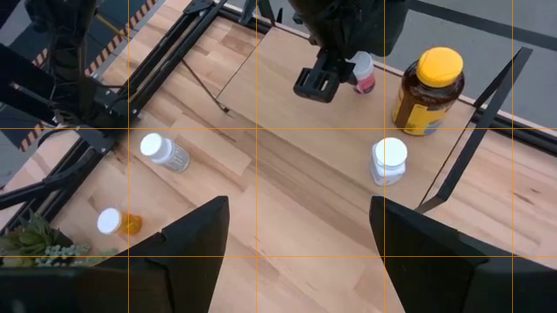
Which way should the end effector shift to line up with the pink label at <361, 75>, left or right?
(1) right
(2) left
1
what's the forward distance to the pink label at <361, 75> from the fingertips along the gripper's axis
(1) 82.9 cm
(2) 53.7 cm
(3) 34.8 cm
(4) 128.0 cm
3
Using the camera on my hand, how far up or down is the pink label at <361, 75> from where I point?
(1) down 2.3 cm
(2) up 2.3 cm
2
